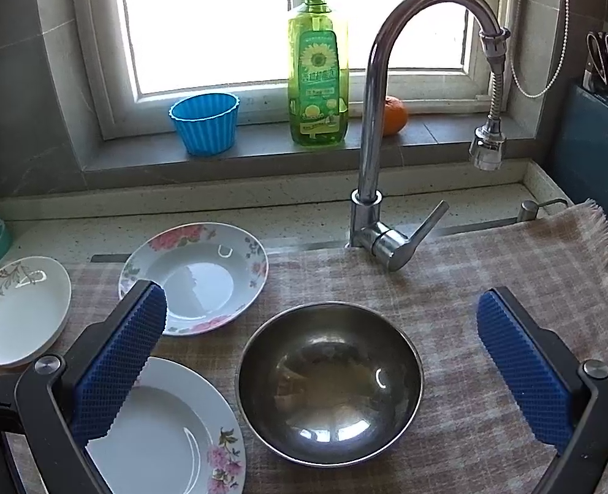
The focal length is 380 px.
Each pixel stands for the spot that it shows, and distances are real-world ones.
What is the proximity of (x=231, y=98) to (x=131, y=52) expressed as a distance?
8.32 inches

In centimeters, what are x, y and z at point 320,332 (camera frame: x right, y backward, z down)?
(1.4, -32.7, 7.6)

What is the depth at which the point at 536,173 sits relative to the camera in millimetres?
565

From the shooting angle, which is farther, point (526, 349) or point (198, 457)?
point (198, 457)

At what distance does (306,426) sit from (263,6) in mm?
596

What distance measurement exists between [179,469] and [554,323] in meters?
0.418

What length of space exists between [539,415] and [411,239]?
0.358m

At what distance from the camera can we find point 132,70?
1.861ft

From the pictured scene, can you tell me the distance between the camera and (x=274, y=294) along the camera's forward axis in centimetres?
43.3

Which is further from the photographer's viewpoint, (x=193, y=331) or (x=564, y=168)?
(x=564, y=168)

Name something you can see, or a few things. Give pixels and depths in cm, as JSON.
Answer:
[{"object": "leaf plate", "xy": [18, 309], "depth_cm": 40.0}, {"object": "soap bottle", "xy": [318, 67], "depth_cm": 47.8}, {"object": "flowered plates", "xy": [171, 453], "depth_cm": 28.8}, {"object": "chrome tap", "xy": [374, 132], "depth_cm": 37.5}, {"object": "blue cup", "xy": [205, 122], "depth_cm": 51.3}]

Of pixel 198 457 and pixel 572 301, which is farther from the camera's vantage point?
pixel 572 301

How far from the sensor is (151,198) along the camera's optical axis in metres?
0.577

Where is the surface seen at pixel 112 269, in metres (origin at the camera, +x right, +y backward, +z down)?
(-0.259, -0.468, 0.039)

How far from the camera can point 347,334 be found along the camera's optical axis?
1.063ft

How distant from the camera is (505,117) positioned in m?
0.627

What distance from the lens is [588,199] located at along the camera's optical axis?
1.525 feet

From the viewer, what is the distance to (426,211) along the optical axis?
0.577 metres
